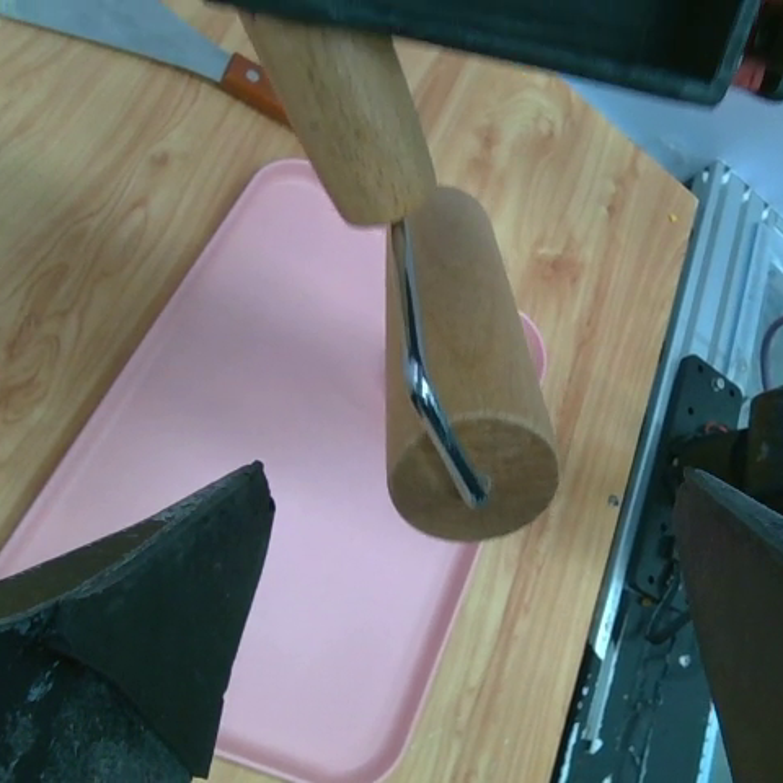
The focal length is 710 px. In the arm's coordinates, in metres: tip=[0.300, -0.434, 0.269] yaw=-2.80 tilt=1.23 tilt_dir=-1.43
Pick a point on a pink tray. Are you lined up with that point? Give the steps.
Pink tray: at (250, 379)
Spot straight below the gripper: (223, 552)
Error right in the image ≈ 0.003 m
Error up in the image ≈ 0.093 m
Image right, in the arm's axes = (cos(yaw), sin(yaw)) = (cos(-2.80), sin(-2.80)) = (-0.942, -0.335)
Image up, in the arm's axes = (-sin(yaw), cos(yaw)) = (0.335, -0.942)
Move = error right × image right + error up × image up = 0.003 × (-0.942, -0.335) + 0.093 × (0.335, -0.942) = (0.028, -0.089) m
Target = tip + move = (0.300, -0.434) + (0.028, -0.089) = (0.328, -0.523) m
Distance to move = √(0.028² + (-0.089)²) = 0.093 m
Lined up (within 0.02 m)? 0.093 ≥ 0.02, so no
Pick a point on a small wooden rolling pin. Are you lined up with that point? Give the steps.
Small wooden rolling pin: at (333, 69)
Spot straight below the gripper: (223, 552)
Error right in the image ≈ -0.046 m (measured parallel to the ground, though from here the point appears right of the landing spot)
Error up in the image ≈ 0.058 m
Image right, in the arm's axes = (cos(yaw), sin(yaw)) = (cos(-2.80), sin(-2.80)) = (-0.942, -0.335)
Image up, in the arm's axes = (-sin(yaw), cos(yaw)) = (0.335, -0.942)
Move = error right × image right + error up × image up = -0.046 × (-0.942, -0.335) + 0.058 × (0.335, -0.942) = (0.063, -0.039) m
Target = tip + move = (0.300, -0.434) + (0.063, -0.039) = (0.363, -0.473) m
Distance to move = √(0.063² + (-0.039)²) = 0.074 m
Lined up (within 0.02 m)? 0.074 ≥ 0.02, so no
